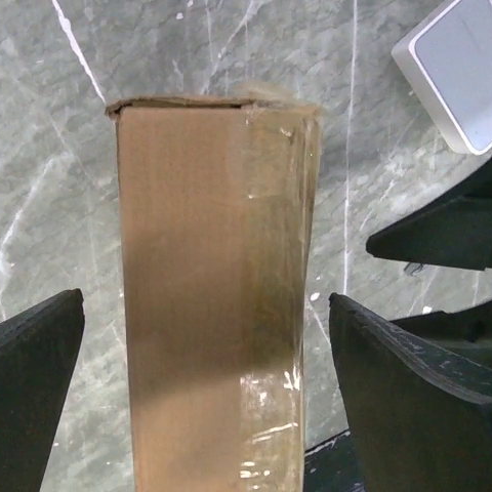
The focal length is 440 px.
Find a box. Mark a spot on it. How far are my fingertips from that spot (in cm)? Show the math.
Where the fingertips would meet: at (205, 300), depth ≈ 14.9 cm
Box: at (216, 154), depth ≈ 13.2 cm
Forward = object depth - fingertip depth = 13.2 - 14.9 = -1.7 cm
Right of the fingertips ≈ 0.4 cm
Down from the fingertips ≈ -4.6 cm
Straight-line distance = √(forward² + right² + down²) = √((-1.7)² + 0.4² + (-4.6)²) = 4.9 cm
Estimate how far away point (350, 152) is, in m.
0.334
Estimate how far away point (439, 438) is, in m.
0.073
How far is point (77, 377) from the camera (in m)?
0.334
